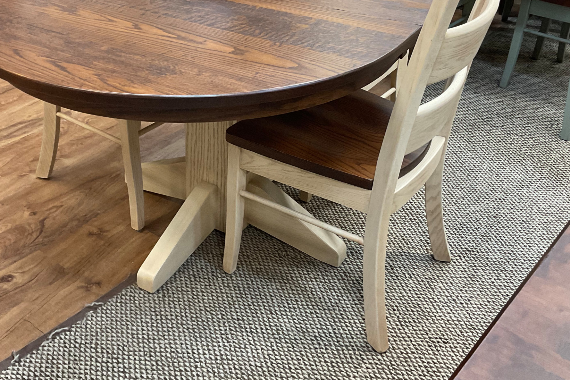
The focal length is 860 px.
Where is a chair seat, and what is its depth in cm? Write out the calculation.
Pixel: (326, 137)
Edges: (226, 136), (426, 145)
Size in the image = sqrt((426 - 226)^2 + (145 - 136)^2) = 200 px
True size ≈ 44.2 cm
Depth = focal length * true size / size in the image = 860 * 44.2 / 200 = 190.1 cm
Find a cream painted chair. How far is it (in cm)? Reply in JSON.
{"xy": [381, 129], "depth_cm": 192.1}
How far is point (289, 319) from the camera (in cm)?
199.9
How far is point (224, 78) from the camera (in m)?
1.586
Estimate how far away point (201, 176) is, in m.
2.230
